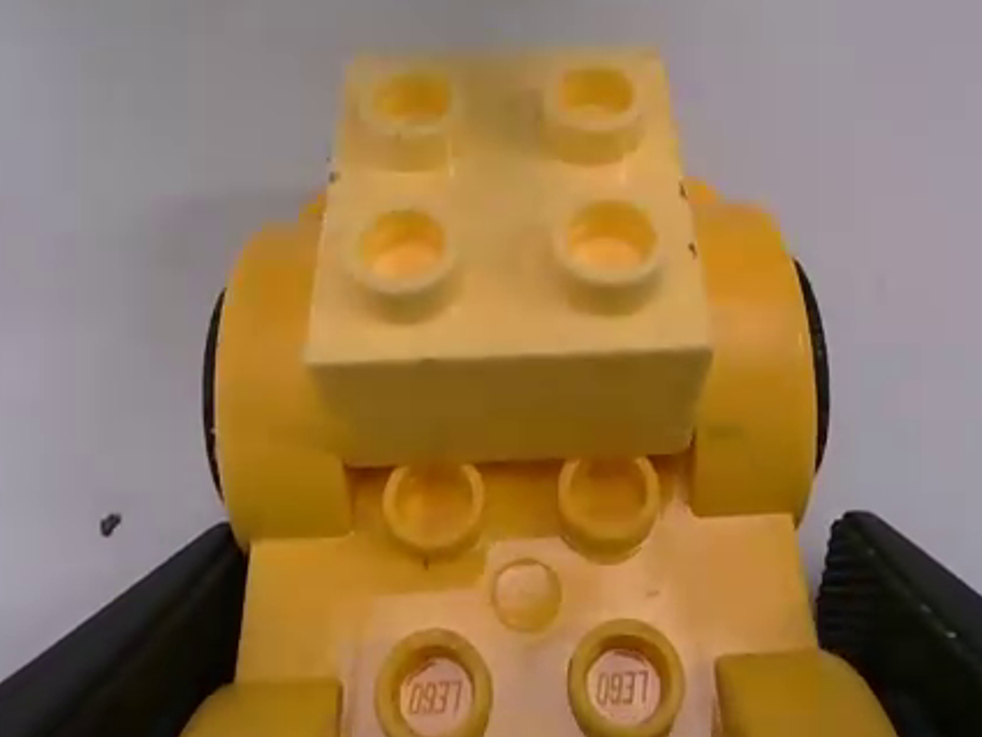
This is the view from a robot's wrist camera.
To be in line with the pale yellow block near (510, 406), the fingertips should slide 0.3 centimetres to the left.
Measured from the camera, the pale yellow block near (510, 406) is 7.6 centimetres away.
